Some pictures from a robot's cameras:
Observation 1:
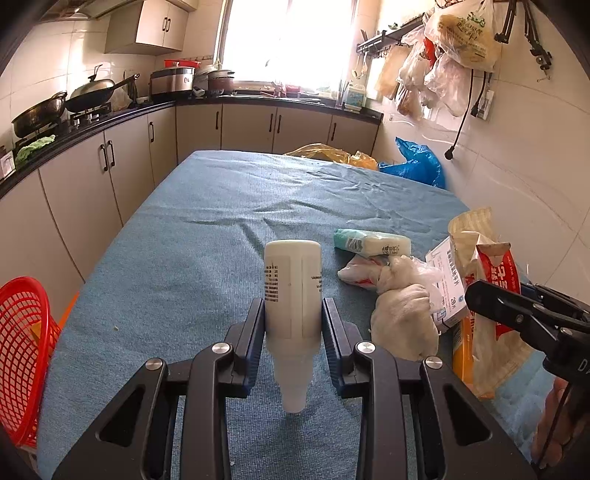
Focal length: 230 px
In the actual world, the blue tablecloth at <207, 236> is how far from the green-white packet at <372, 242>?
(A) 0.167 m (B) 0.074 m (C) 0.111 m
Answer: A
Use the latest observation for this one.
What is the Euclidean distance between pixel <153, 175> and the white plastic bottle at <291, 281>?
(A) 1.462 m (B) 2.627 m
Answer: A
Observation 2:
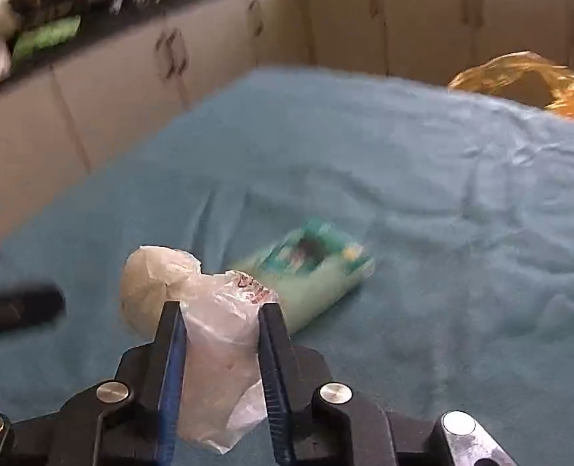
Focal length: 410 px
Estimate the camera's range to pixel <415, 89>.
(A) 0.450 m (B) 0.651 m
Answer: A
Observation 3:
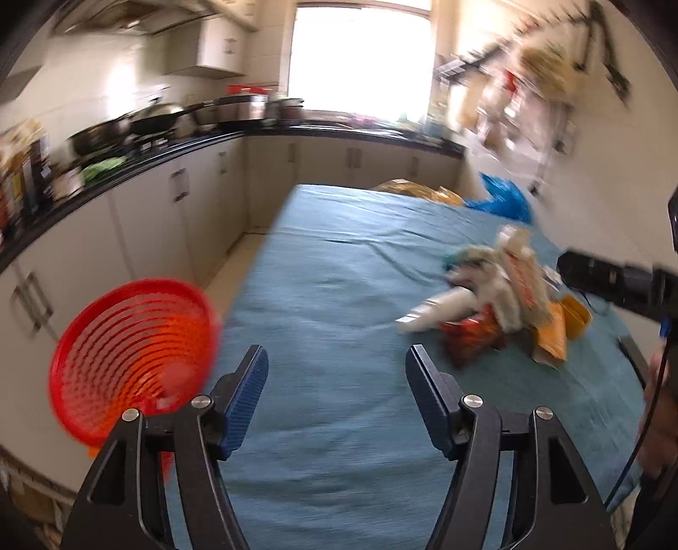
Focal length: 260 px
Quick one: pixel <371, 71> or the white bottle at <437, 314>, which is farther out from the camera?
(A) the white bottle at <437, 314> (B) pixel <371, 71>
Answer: B
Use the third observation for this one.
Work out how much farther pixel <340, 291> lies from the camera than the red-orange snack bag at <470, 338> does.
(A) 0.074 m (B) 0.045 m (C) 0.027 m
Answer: A
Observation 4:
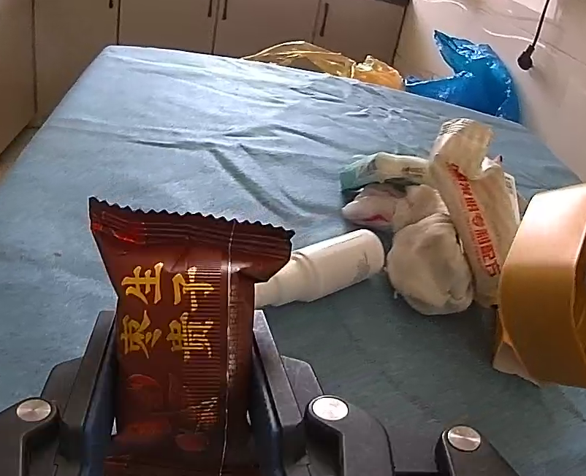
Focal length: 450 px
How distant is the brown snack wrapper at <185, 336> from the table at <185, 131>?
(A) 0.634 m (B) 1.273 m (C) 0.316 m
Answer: C
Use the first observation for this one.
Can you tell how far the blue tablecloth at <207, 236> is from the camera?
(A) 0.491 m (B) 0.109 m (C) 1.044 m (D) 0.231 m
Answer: D
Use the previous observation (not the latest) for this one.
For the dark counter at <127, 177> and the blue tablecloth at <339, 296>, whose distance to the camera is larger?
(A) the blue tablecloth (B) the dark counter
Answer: B
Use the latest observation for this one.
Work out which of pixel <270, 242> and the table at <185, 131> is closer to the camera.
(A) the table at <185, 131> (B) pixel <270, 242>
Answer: B
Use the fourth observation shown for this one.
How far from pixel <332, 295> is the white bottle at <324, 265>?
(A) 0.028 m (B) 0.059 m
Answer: A
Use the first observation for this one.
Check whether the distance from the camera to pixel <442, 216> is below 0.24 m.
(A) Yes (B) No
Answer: B
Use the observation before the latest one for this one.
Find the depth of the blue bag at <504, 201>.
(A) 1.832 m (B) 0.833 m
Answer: B
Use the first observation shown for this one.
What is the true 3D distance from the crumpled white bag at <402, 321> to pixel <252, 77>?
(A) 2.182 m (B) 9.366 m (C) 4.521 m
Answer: A
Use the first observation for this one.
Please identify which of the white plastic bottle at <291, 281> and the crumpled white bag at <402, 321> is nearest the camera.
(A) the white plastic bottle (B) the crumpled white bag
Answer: A
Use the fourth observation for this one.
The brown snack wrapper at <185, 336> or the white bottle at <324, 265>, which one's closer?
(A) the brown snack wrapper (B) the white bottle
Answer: A
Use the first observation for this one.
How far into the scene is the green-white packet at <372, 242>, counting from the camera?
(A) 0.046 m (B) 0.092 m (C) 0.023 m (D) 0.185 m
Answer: D
